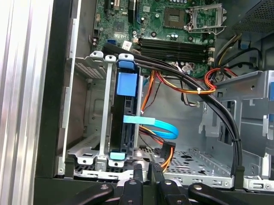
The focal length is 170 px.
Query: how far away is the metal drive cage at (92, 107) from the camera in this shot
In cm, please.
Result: About 34.6 cm
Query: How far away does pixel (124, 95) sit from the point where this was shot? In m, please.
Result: About 0.198 m
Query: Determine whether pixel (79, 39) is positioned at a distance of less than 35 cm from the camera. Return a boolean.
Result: True
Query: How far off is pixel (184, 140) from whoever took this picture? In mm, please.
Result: About 355 mm
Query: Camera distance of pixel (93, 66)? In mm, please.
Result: About 235 mm
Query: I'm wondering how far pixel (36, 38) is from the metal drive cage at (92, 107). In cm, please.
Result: About 18.7 cm
